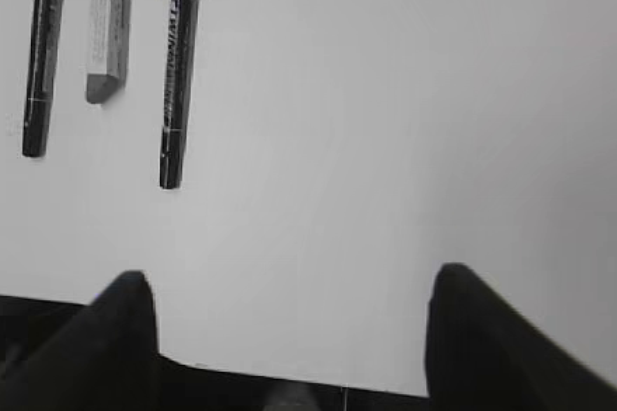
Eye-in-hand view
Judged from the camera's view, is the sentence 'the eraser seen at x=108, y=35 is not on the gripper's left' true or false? False.
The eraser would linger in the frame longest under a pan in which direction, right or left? Left.
